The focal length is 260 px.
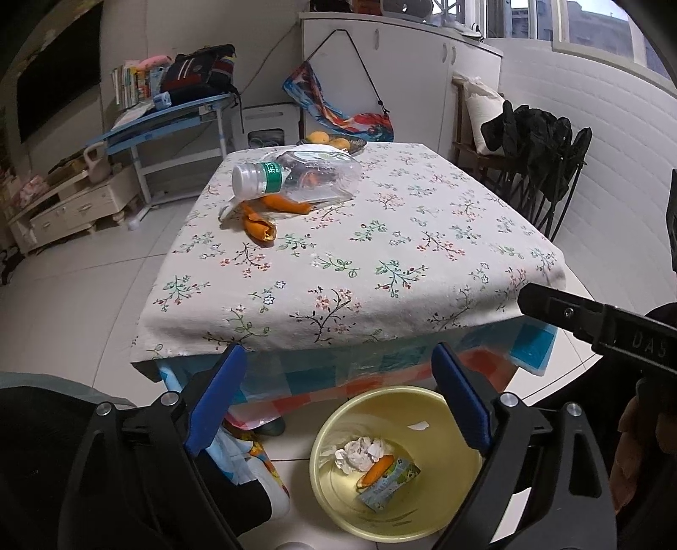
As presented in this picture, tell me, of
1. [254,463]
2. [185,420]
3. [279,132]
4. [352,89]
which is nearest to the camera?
[185,420]

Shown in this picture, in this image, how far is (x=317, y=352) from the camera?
242 millimetres

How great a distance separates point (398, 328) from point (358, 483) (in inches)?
15.57

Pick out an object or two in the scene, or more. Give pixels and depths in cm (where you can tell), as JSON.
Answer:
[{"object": "clear plastic bottle", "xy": [301, 175]}, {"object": "table", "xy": [381, 254], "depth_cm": 25.3}, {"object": "blue desk", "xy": [169, 122], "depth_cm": 84.8}, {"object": "small carton", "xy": [387, 482], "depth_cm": 36.9}, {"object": "yellow bin", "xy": [321, 478]}]

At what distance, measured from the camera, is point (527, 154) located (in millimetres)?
811

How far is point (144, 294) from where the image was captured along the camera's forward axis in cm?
78.4

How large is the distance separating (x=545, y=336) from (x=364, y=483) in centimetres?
41.6

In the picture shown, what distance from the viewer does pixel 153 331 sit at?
0.19 meters

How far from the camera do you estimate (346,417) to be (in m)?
0.32

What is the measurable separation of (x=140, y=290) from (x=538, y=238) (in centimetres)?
116.8

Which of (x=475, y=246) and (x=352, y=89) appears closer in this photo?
(x=475, y=246)

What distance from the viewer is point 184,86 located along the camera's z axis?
29.46 inches

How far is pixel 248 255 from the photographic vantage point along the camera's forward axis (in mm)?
251

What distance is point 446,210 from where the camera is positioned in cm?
33.0

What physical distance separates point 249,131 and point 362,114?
600mm

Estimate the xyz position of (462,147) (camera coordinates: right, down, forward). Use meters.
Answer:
(0.720, -0.729, 1.241)

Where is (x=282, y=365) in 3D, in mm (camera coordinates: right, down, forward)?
(-56, 92, 249)

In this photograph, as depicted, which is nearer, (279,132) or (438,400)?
(438,400)
